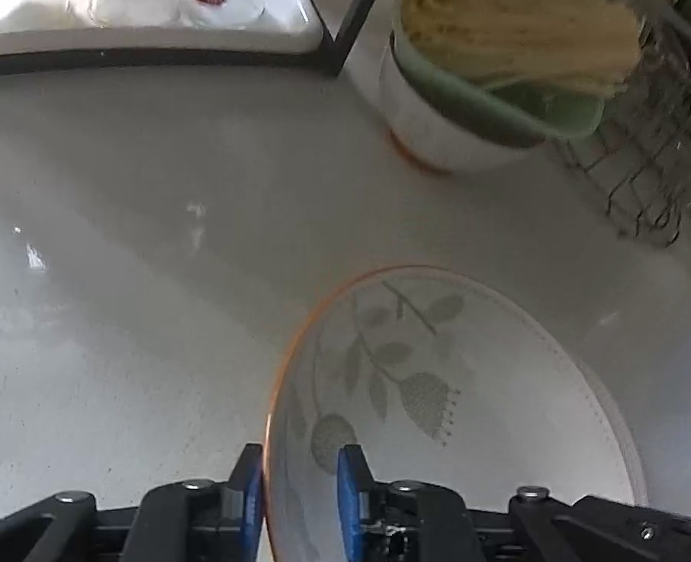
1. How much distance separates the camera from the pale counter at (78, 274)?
The pale counter at (78, 274) appears at a camera distance of 25.4 centimeters.
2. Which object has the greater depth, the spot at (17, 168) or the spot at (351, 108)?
Between the spot at (17, 168) and the spot at (351, 108), the more distant from the lens is the spot at (351, 108).
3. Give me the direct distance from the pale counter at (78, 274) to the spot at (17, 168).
As the crow flies, the pale counter at (78, 274) to the spot at (17, 168) is 7.6 centimeters.
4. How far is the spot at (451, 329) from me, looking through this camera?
The spot at (451, 329) appears at a camera distance of 21.5 centimeters.
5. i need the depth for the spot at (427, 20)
The camera is separated from the spot at (427, 20) by 29.4 centimeters.
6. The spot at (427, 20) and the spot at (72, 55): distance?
The straight-line distance between the spot at (427, 20) and the spot at (72, 55) is 20.9 centimeters.
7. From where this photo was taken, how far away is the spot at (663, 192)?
The depth at the spot at (663, 192) is 51.5 centimeters.
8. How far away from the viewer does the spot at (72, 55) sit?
The distance between the lens and the spot at (72, 55) is 30.5 centimeters.
